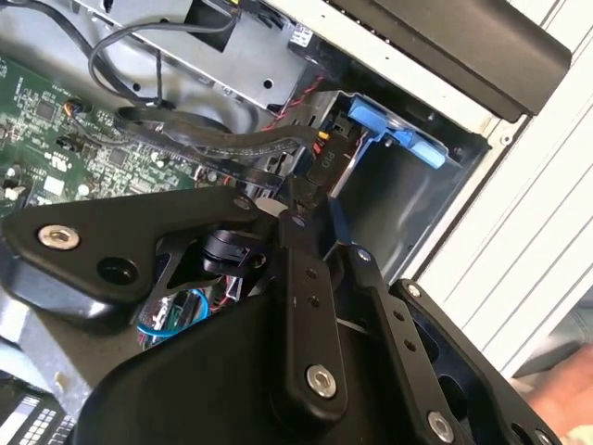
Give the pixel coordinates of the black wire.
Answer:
(214, 139)

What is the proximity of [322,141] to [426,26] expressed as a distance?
0.057 meters

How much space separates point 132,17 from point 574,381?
0.714 metres

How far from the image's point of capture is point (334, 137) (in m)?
0.154

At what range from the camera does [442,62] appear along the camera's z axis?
139mm

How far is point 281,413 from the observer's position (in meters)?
0.061

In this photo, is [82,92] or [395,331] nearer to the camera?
[395,331]

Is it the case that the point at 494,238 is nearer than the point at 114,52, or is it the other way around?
the point at 114,52

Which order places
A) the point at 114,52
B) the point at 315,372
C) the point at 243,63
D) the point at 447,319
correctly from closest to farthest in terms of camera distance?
1. the point at 315,372
2. the point at 447,319
3. the point at 243,63
4. the point at 114,52

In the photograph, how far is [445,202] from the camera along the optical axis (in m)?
0.170

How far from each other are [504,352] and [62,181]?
0.475m

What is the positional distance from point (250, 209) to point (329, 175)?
0.061m

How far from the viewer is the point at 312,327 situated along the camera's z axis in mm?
75

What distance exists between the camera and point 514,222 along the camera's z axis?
0.356 meters

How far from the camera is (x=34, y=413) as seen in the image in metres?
0.340

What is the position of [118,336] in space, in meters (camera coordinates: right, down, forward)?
(-0.033, 0.021, 0.068)

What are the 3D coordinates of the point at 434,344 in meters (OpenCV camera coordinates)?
(0.039, 0.034, 0.101)

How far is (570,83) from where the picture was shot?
0.316 metres
